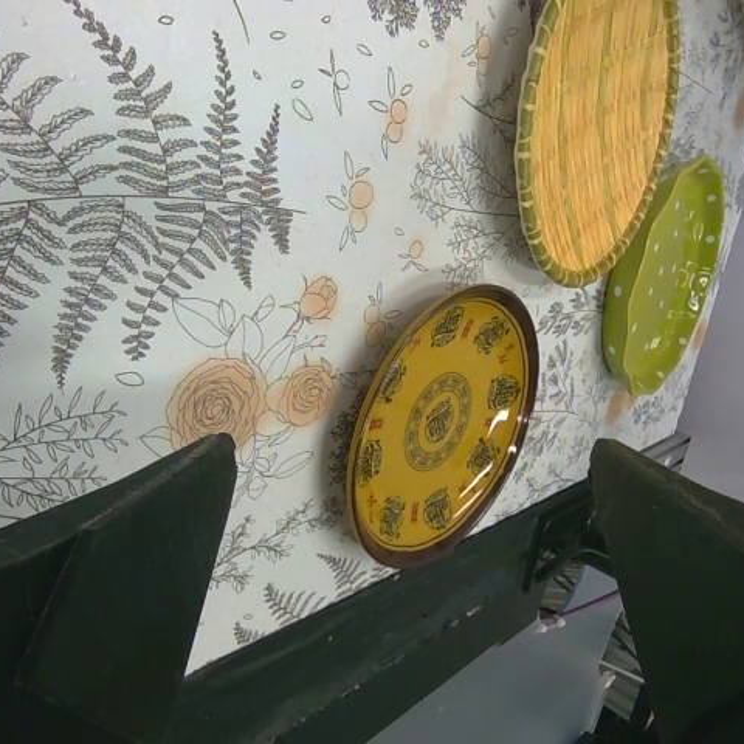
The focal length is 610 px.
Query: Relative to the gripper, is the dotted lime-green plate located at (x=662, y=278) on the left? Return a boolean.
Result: False
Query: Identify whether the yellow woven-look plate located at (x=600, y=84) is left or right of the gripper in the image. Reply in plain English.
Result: Right, no doubt.
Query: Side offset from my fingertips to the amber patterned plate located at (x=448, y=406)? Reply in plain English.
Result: 1.7 centimeters to the right.
